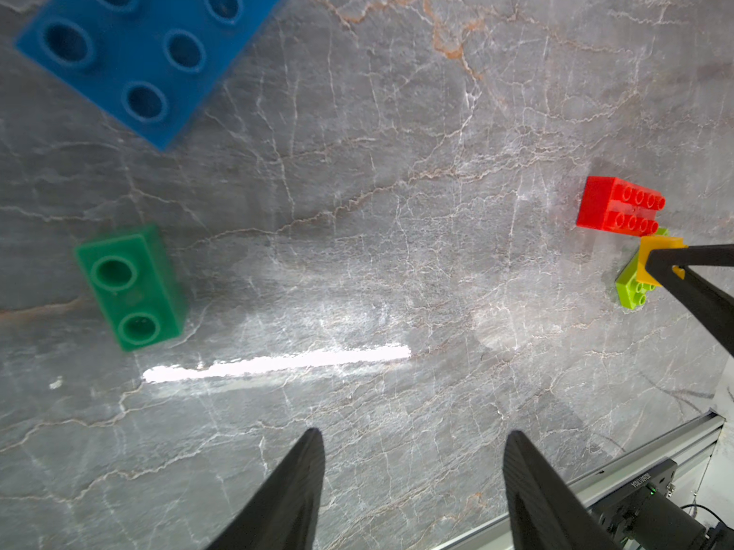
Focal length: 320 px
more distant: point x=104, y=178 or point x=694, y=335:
point x=694, y=335
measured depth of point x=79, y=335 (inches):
4.6
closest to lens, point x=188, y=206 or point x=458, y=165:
point x=188, y=206
